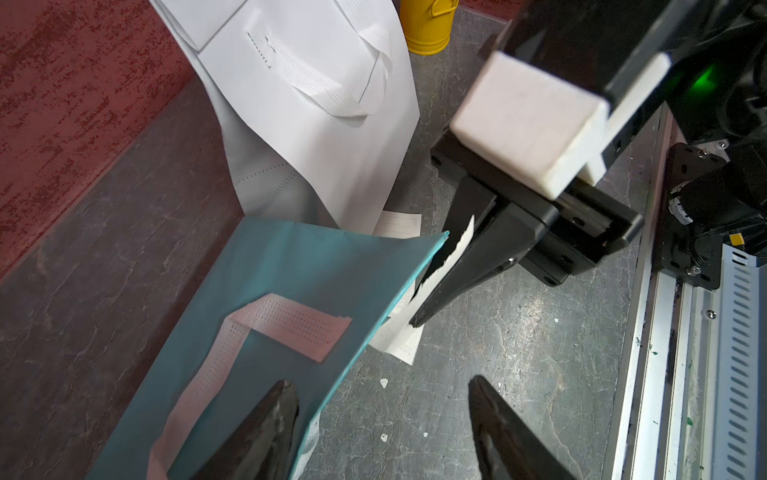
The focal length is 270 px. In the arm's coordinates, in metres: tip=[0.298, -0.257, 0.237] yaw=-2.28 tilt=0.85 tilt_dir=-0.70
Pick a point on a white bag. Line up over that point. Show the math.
White bag: pixel (331, 158)
Where the gripper would land: (383, 365)
Error right in the image ~ -0.044 m
Error up in the image ~ 0.162 m
Image right, in the arm's axes = (cos(yaw), sin(yaw)) = (cos(-2.28), sin(-2.28)) = (-0.651, -0.759)
Image up, in the arm's axes = (-sin(yaw), cos(yaw)) = (0.759, -0.651)
Move = error right * image right + error up * image up = -0.044 * (-0.651, -0.759) + 0.162 * (0.759, -0.651) = (0.152, -0.072) m
Goal = tip + move = (0.298, -0.257) + (0.152, -0.072) = (0.450, -0.329) m
Length of the move = sqrt(0.152**2 + (-0.072)**2) = 0.168 m
Lined up to begin with (within 0.02 m)? 0.168 >= 0.02, so no
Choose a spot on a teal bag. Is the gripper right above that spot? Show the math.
Teal bag: pixel (291, 266)
Where the gripper would land: (383, 365)
Error right in the image ~ -0.064 m
Error up in the image ~ 0.066 m
Image right, in the arm's axes = (cos(yaw), sin(yaw)) = (cos(-2.28), sin(-2.28)) = (-0.651, -0.759)
Image up, in the arm's axes = (-sin(yaw), cos(yaw)) = (0.759, -0.651)
Move = error right * image right + error up * image up = -0.064 * (-0.651, -0.759) + 0.066 * (0.759, -0.651) = (0.092, 0.006) m
Goal = tip + move = (0.298, -0.257) + (0.092, 0.006) = (0.390, -0.251) m
Length of the move = sqrt(0.092**2 + 0.006**2) = 0.092 m
Lined up (within 0.02 m)? 0.092 >= 0.02, so no
